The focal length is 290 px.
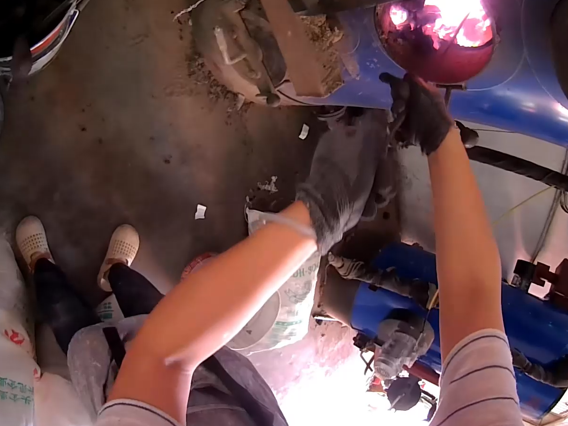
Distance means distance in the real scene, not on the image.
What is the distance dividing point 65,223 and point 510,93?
3.979ft

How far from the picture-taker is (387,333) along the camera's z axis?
4.234ft

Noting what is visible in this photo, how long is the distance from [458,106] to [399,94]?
0.42m

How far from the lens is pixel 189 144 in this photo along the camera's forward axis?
1.05 metres

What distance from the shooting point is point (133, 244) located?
0.95 meters

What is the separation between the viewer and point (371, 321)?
71.63 inches

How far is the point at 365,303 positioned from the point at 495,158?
117.9 centimetres

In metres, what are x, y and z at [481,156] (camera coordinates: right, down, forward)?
(0.952, -0.295, 1.169)

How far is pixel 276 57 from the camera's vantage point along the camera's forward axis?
0.66 metres

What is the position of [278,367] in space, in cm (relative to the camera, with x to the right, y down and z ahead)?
(-4.4, 110.4, 189.4)

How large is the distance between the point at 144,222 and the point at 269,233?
2.924 feet

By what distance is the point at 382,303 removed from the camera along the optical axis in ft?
5.36

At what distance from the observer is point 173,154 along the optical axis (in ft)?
3.35

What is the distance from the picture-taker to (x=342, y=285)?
1824 mm

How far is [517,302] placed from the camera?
1511 millimetres

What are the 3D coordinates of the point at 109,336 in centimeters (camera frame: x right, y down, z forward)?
(-34.1, 23.1, 45.7)

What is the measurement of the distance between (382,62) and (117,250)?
983 mm
